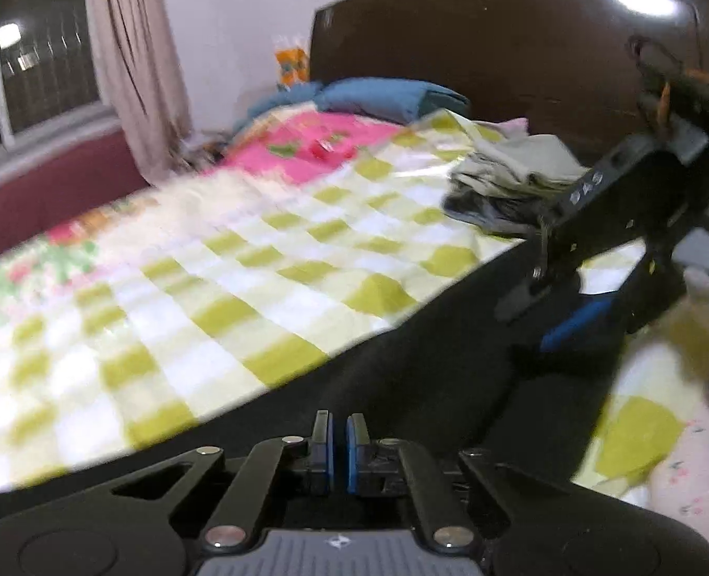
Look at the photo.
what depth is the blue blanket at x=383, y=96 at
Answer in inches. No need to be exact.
31 in.
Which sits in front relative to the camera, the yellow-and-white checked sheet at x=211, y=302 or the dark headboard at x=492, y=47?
The yellow-and-white checked sheet.
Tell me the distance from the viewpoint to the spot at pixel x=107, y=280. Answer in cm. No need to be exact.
49 cm.
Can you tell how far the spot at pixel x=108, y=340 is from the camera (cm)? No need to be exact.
34 cm.
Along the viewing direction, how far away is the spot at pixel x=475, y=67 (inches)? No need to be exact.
34 in.
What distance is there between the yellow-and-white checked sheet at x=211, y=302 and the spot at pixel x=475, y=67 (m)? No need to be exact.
0.89 m.
